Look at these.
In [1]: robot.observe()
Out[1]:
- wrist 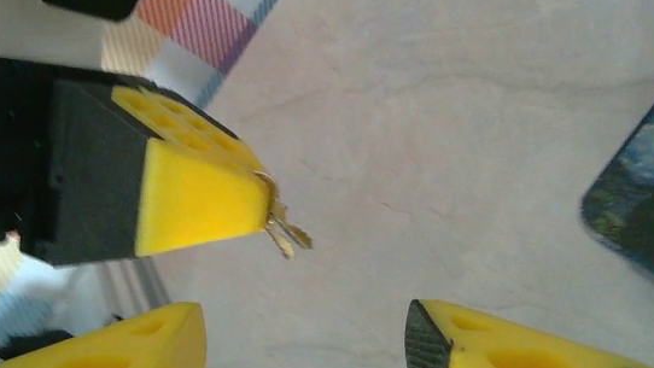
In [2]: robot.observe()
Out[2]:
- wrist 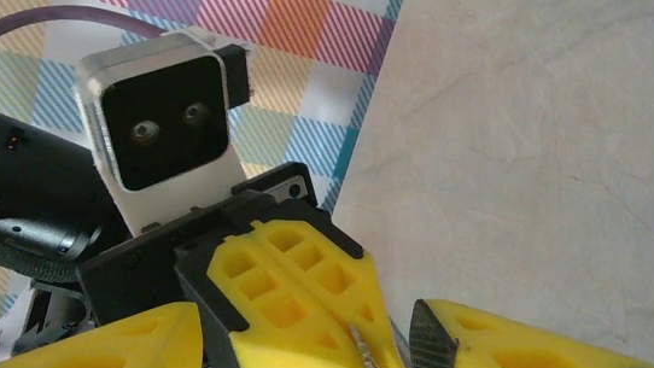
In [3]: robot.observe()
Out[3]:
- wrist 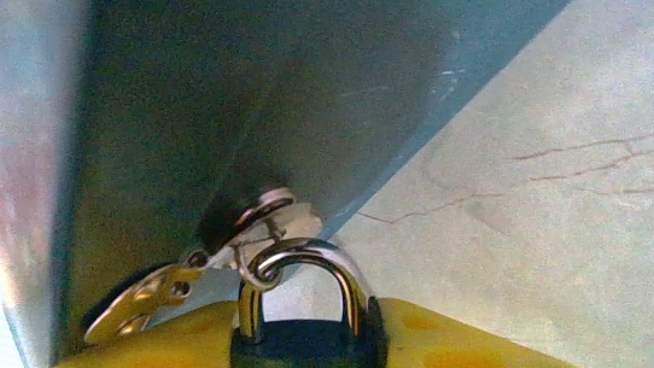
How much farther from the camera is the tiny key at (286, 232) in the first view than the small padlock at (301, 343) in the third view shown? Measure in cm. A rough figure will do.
7
